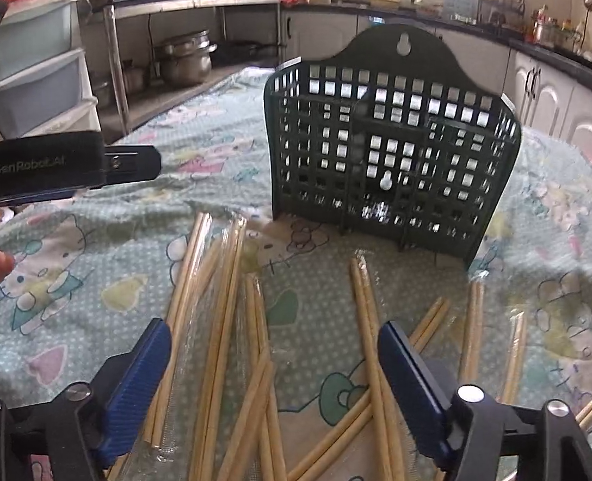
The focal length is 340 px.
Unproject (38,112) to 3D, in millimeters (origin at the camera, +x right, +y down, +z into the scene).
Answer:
(-640, -326, 610)

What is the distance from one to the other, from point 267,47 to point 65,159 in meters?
1.64

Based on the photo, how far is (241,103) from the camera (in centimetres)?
52.0

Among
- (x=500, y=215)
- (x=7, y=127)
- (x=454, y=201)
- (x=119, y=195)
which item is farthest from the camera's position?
(x=7, y=127)

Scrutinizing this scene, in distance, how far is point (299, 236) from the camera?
0.26m

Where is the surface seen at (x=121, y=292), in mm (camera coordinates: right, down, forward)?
(-123, 37, 211)

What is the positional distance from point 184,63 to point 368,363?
1.23 metres

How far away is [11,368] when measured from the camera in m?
0.15

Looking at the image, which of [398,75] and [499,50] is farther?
[499,50]

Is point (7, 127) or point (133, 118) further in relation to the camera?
point (133, 118)

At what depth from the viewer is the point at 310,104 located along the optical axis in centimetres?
21.2

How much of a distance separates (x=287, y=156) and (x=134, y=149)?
0.13 m

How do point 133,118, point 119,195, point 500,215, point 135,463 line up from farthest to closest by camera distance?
point 133,118 → point 119,195 → point 500,215 → point 135,463

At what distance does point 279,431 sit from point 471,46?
71.47 inches

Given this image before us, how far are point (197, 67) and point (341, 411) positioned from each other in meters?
1.26

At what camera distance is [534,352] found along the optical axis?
0.17 m

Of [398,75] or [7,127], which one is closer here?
[398,75]

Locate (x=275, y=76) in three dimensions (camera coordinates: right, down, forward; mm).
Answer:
(-13, -118, 219)

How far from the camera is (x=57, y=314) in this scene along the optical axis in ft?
0.62

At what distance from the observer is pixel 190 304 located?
20.3cm

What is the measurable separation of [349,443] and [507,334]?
129mm

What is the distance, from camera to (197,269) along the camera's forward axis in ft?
0.75

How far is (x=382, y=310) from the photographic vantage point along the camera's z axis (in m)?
0.20
